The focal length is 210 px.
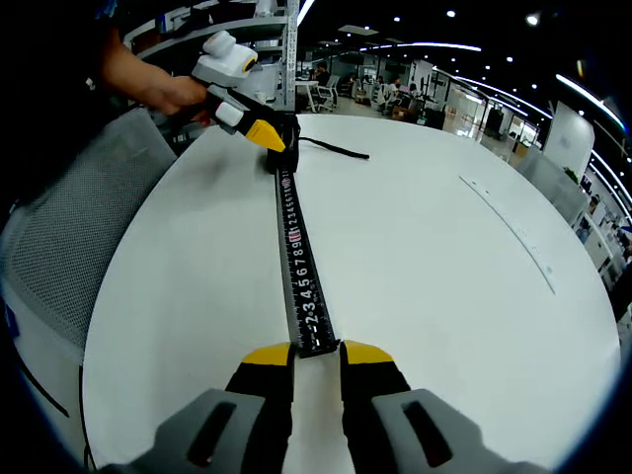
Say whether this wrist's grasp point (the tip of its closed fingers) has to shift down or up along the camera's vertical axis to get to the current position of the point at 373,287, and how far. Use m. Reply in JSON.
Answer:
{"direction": "up", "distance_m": 0.026}

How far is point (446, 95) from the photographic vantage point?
11.862ft

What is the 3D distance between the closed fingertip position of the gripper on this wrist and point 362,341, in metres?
0.03

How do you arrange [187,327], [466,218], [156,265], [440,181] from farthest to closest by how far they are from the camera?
[440,181] > [466,218] > [156,265] > [187,327]

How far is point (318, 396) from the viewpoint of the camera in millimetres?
106

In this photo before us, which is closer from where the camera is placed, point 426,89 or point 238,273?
point 238,273

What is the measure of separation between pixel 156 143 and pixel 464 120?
613.1 centimetres

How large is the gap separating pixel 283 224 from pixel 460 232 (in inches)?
8.41

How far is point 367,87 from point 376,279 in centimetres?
583.9

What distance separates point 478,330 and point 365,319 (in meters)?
0.11

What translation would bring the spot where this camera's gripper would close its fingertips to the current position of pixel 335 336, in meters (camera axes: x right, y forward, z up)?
(0.007, 0.011, -0.002)

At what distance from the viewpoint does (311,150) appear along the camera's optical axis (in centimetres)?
35.5

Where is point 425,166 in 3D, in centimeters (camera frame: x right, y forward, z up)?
(20.5, 35.2, 15.2)

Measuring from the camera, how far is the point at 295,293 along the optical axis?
14.6cm

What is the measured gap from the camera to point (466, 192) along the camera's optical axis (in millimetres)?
302

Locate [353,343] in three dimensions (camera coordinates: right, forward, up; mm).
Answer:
(17, 100, -52)

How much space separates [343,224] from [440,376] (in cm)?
17.0

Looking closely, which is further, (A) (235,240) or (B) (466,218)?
(B) (466,218)

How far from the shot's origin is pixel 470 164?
42.3cm

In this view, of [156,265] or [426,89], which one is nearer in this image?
[156,265]

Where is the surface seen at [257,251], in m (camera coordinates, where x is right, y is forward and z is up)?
(-0.057, 0.185, -0.006)

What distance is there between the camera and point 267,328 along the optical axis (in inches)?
5.38

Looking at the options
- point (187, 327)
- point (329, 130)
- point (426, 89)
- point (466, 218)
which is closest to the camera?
point (187, 327)

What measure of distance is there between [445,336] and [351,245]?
11.9 cm

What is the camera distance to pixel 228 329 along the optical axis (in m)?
0.13

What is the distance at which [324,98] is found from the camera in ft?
11.54

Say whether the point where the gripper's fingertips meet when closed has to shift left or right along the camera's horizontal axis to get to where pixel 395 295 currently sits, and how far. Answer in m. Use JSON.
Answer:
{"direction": "right", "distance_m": 0.058}
